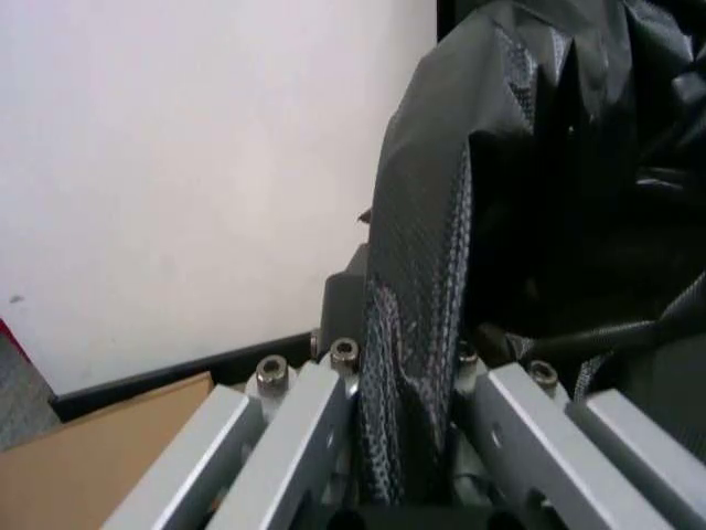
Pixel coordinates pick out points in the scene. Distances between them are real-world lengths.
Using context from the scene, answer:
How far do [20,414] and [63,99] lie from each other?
0.396 meters

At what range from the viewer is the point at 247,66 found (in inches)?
14.97

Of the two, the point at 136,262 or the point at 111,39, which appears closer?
the point at 111,39

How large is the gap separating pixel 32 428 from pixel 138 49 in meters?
0.479

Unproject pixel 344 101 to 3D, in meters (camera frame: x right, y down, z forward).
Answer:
(-0.008, -0.143, 0.410)

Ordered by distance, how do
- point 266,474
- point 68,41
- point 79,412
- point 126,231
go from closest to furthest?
point 266,474 → point 68,41 → point 126,231 → point 79,412

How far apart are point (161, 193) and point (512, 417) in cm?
44.7

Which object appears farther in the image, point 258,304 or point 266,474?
point 258,304

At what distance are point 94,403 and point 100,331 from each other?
11.6cm

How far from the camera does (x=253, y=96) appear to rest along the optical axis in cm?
39.5

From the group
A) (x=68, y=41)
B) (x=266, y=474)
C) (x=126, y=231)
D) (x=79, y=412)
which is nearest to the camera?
(x=266, y=474)

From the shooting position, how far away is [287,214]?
460mm

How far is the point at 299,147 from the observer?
0.426 m

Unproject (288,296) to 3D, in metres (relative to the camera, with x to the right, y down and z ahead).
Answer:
(-0.089, 0.031, 0.509)

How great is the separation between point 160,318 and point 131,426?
11.1 cm

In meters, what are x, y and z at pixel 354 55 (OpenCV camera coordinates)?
(0.004, -0.173, 0.390)

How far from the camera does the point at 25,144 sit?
38.2cm

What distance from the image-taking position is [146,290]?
47.8 centimetres

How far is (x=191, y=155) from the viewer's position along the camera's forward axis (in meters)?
0.412

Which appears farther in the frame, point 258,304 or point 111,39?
point 258,304

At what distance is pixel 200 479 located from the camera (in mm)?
66

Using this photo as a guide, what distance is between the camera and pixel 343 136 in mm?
427

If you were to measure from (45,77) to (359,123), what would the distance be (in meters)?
0.325
